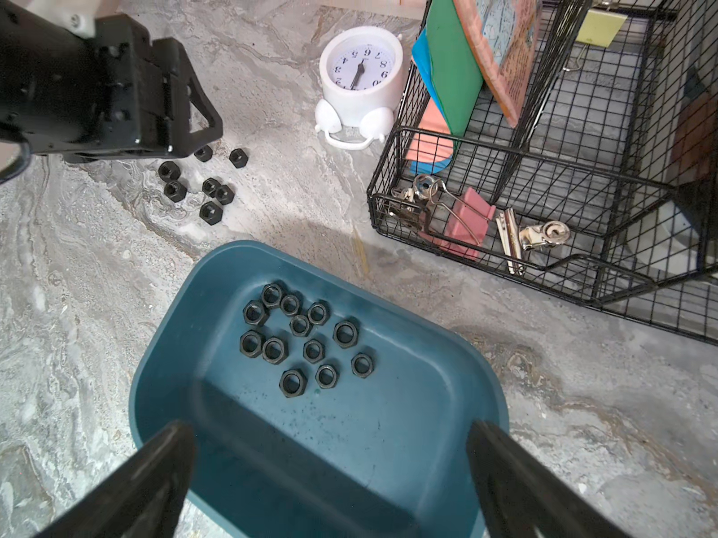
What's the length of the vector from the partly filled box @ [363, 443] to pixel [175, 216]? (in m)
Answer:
0.294
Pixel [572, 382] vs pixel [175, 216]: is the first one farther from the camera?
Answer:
no
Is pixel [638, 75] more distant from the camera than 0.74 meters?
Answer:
no
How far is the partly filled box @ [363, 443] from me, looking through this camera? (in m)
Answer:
0.247
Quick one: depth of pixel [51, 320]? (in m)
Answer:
0.303
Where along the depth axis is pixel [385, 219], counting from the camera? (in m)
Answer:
0.303
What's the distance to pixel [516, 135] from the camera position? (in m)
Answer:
0.304
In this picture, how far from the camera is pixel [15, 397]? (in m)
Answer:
0.283
